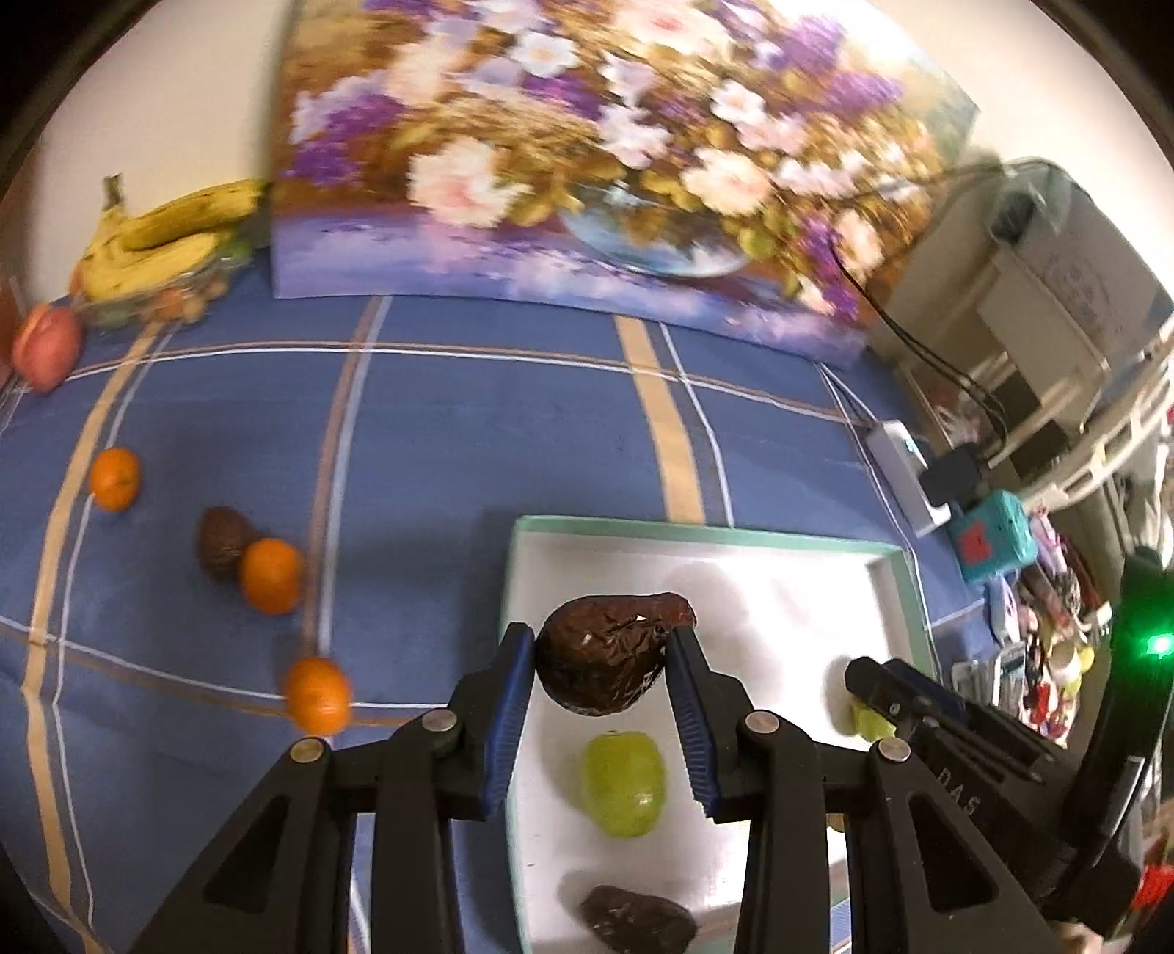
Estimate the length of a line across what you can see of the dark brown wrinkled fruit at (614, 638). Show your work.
Actual span ≈ 3.3 cm
Edge pixels: (613, 595), (617, 712)
Apparent span = √((617 - 613)² + (712 - 595)²) = 117 px
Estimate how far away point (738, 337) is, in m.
0.397
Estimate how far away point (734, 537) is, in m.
0.252
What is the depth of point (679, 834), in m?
0.184
